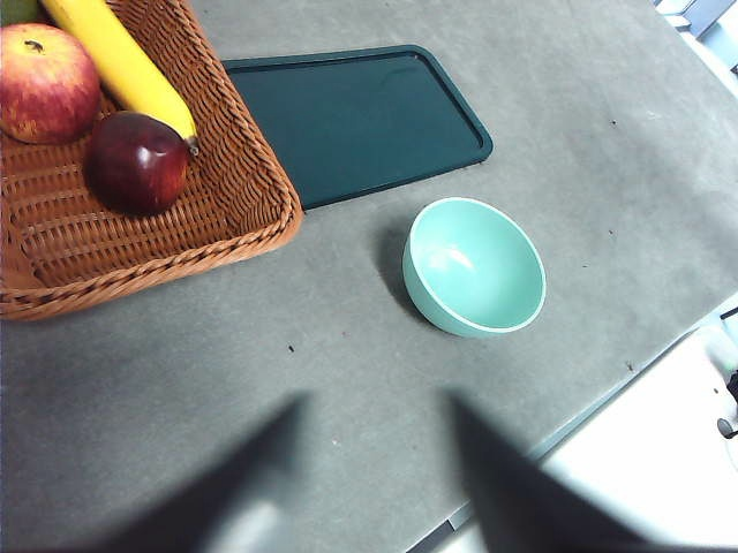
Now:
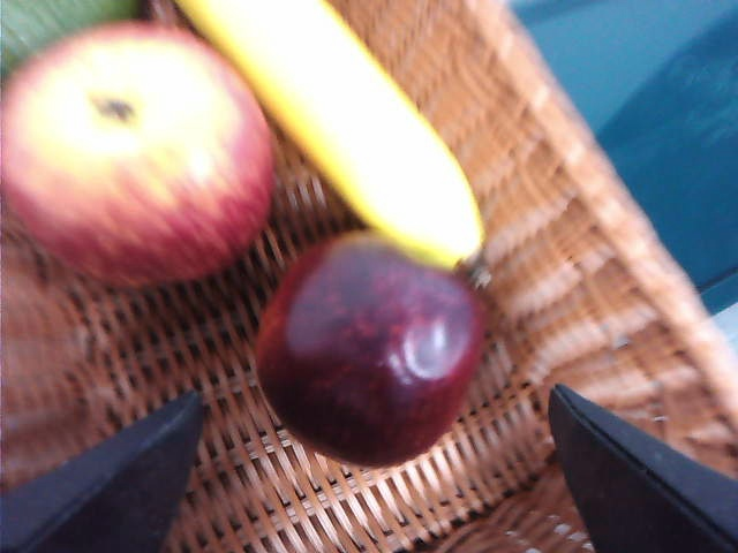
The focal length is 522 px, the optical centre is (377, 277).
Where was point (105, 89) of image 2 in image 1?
[31, 39]
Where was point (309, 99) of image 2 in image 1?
[118, 66]
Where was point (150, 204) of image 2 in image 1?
[46, 79]
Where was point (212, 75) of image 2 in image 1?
[75, 43]
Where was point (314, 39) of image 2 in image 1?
[122, 44]
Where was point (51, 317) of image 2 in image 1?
out of view
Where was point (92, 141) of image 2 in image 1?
[25, 54]
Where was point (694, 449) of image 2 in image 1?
[271, 200]
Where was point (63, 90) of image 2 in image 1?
[14, 37]
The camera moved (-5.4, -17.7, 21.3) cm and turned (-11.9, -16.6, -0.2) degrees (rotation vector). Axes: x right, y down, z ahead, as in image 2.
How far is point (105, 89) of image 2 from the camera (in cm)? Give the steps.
Match in image 1: (31, 39)
Lens distortion: small
With the camera's turn undone = (31, 39) rotated by (11.9, 16.6, 0.2) degrees = (193, -62)
Parallax in y = -62 - 89 = -151 px
Pixels from centre = -62 - 277 = -339 px
Depth = (focal length * move down - pixels from centre * move ahead) / parallax = (522 * (-17.7) - (-339) * 21.3) / (-151) = (-9239.4 - (-7220.7)) / (-151) = -2018.7 / (-151) = 13.4 cm
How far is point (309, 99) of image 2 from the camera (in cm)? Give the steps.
Match in image 1: (118, 66)
Lens distortion: small
With the camera's turn undone = (118, 66) rotated by (11.9, 16.6, 0.2) degrees = (271, -45)
Parallax in y = -45 - 99 = -144 px
Pixels from centre = -45 - 277 = -322 px
Depth = (focal length * move down - pixels from centre * move ahead) / parallax = (522 * (-17.7) - (-322) * 21.3) / (-144) = (-9239.4 - (-6858.6)) / (-144) = -2380.8 / (-144) = 16.5 cm
